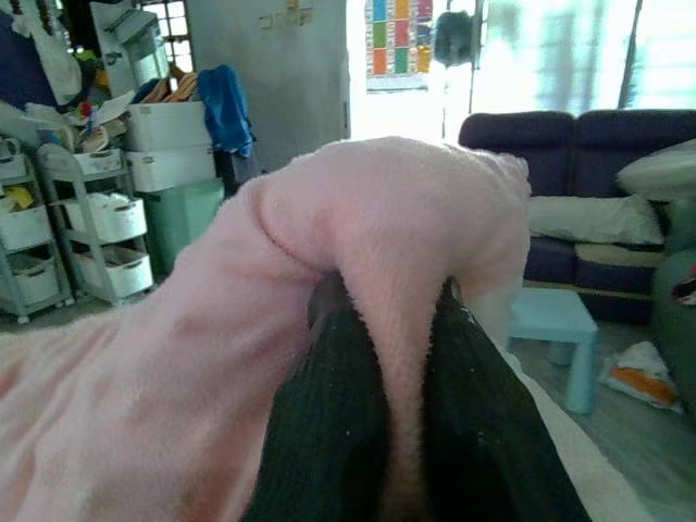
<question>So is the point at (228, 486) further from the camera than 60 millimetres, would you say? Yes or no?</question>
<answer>yes</answer>
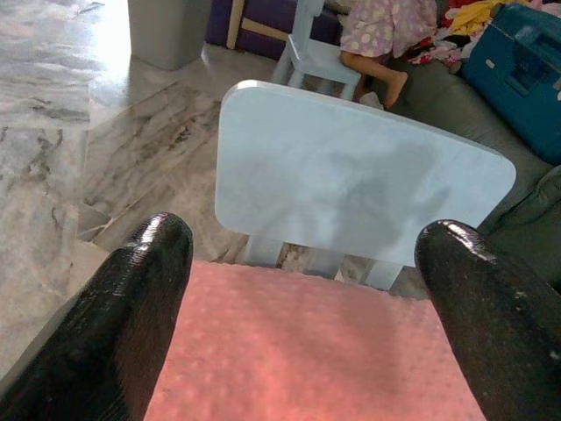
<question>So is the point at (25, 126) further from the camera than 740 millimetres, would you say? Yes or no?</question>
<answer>yes</answer>
